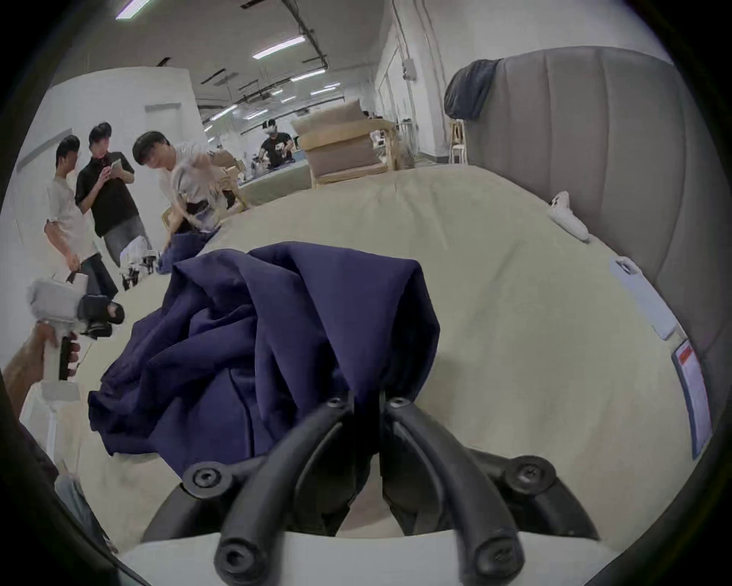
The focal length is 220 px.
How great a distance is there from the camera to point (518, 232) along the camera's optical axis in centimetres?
28.2

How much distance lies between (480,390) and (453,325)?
0.067 m

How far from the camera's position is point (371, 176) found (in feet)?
2.448

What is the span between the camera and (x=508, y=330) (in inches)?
6.72

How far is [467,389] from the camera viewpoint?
0.472ft

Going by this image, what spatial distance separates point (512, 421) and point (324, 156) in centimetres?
130.6

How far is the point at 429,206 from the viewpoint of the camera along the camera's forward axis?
0.401m

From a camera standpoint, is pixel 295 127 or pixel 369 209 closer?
pixel 369 209

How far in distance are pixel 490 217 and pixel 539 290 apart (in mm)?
191

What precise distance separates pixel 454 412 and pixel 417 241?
0.784 feet

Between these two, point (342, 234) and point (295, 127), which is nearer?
point (342, 234)

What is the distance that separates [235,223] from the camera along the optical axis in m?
0.677

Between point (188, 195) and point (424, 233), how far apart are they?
1.235 metres

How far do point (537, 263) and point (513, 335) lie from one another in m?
0.133

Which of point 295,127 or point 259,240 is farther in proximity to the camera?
point 295,127

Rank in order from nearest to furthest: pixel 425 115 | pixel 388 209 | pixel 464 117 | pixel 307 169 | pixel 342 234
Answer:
pixel 342 234 < pixel 388 209 < pixel 464 117 < pixel 307 169 < pixel 425 115

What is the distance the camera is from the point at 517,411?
11.9cm

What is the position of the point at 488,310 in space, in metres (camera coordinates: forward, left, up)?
(0.192, -0.121, -0.016)

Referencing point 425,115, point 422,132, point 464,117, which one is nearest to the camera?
point 464,117

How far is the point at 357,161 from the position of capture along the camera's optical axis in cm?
106.3

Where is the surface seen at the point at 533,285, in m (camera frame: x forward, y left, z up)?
(0.200, -0.191, 0.009)

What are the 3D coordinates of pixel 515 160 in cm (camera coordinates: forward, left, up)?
(42.2, -40.4, 35.9)

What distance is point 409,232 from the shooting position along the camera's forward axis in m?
0.335
